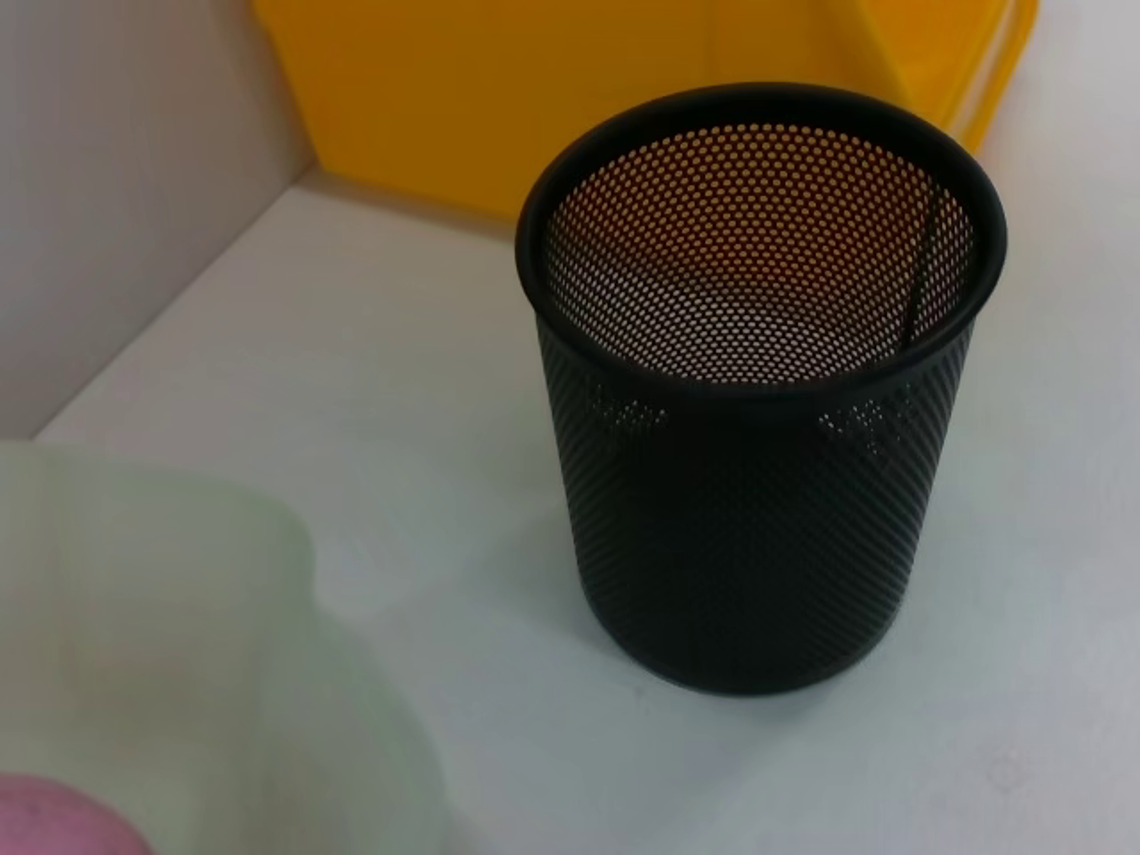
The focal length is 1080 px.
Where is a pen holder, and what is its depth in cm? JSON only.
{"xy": [757, 410], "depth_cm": 16.7}
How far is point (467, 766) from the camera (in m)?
0.240
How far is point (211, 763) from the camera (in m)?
0.240
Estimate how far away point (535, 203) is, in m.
0.198
